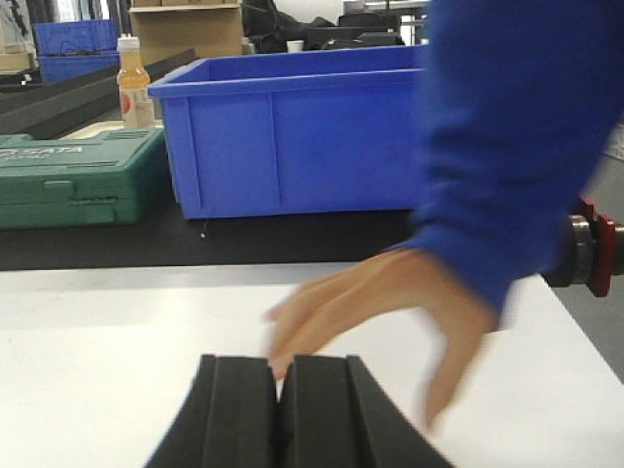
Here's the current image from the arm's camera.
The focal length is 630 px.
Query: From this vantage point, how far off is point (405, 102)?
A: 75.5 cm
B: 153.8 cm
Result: A
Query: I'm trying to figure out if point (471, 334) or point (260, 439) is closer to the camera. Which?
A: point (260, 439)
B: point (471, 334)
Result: A
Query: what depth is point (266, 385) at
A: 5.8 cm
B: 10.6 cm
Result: B
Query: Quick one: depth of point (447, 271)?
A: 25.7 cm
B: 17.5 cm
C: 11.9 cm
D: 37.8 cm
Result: D
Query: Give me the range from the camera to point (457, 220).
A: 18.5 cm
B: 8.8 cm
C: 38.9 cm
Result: C
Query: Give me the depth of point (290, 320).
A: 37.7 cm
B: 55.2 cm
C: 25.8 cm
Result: A
